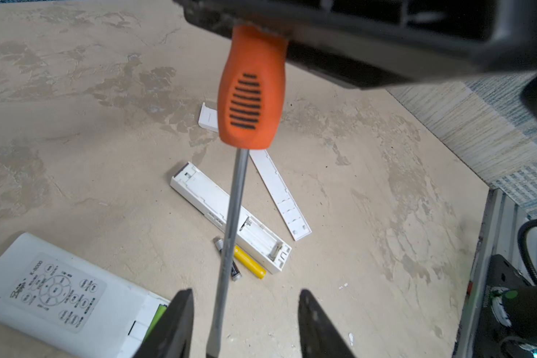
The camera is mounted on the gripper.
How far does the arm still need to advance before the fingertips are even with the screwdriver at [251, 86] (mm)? Roughly 19 mm.
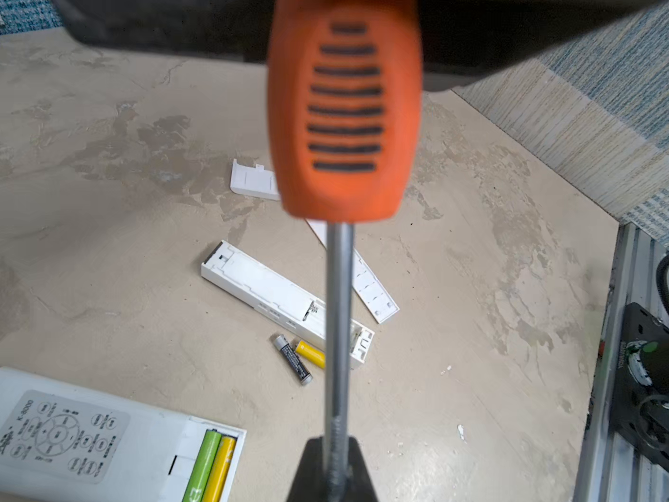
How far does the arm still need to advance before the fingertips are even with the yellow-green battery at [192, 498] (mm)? Roughly 54 mm.
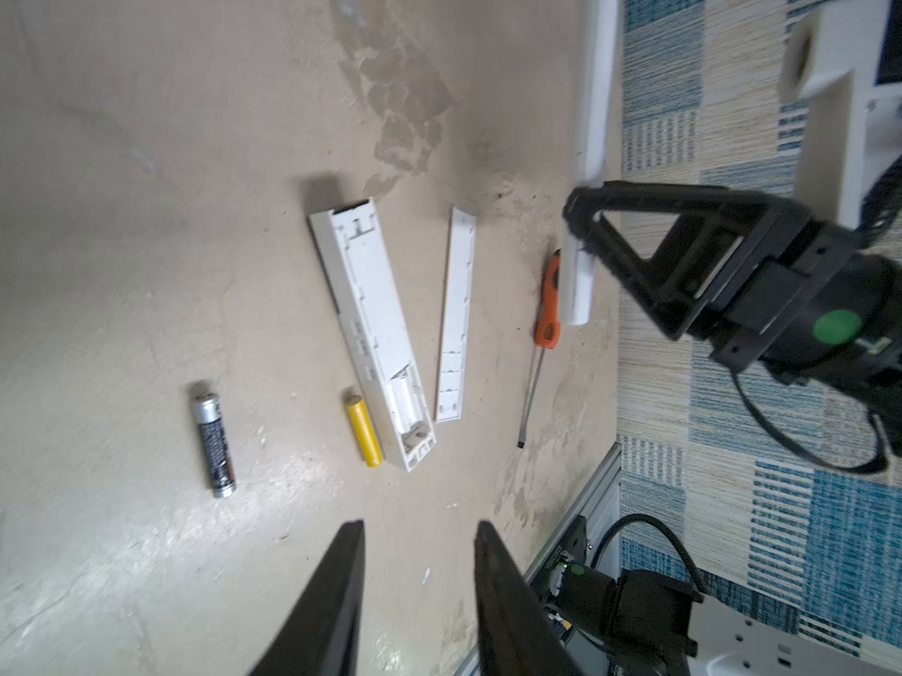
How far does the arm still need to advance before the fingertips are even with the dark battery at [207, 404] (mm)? Roughly 67 mm.
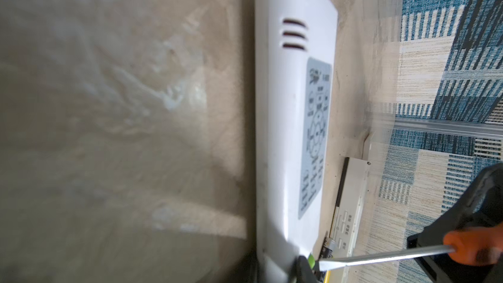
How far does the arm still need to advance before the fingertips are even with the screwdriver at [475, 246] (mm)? Roughly 28 mm.
